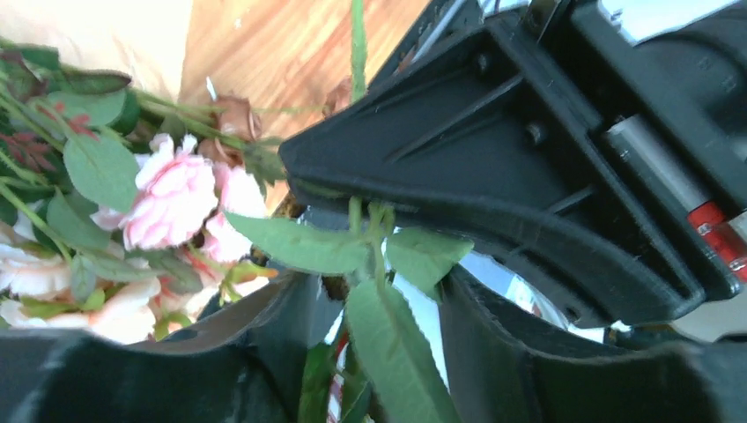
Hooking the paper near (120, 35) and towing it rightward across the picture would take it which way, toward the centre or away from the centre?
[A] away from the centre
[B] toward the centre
B
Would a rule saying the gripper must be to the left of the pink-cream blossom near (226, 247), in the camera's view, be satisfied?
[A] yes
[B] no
B
